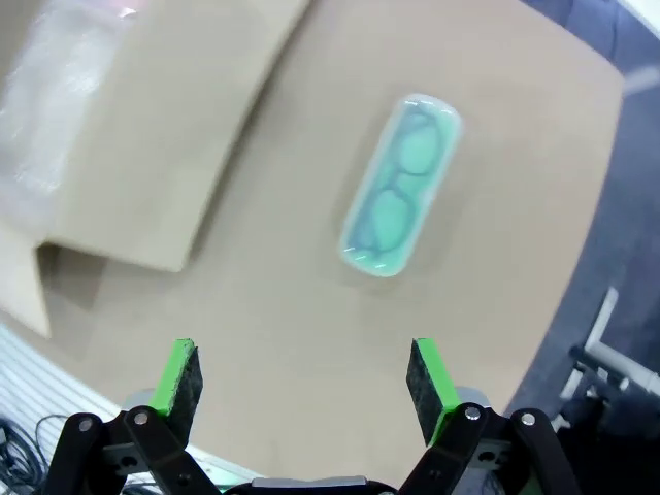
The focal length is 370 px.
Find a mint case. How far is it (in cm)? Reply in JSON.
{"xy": [400, 186], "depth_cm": 31.8}
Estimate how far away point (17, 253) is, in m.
0.243
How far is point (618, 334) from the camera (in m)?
1.241
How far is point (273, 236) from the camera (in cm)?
33.6
